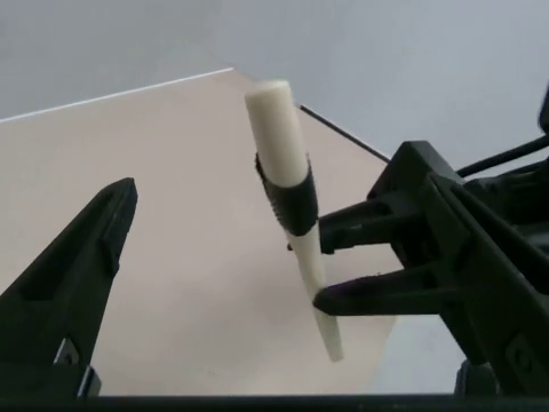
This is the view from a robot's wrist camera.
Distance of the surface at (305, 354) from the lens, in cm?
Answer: Roughly 42.8 centimeters.
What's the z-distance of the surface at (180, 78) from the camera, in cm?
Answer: That's 87.1 centimeters.
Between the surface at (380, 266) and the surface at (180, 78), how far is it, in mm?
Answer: Somewhere around 622 millimeters.
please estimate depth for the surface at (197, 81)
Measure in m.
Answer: Approximately 0.915 meters.
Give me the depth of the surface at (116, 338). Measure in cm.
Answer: The camera is 36.0 centimeters from the surface at (116, 338).
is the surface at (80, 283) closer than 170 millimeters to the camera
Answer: yes
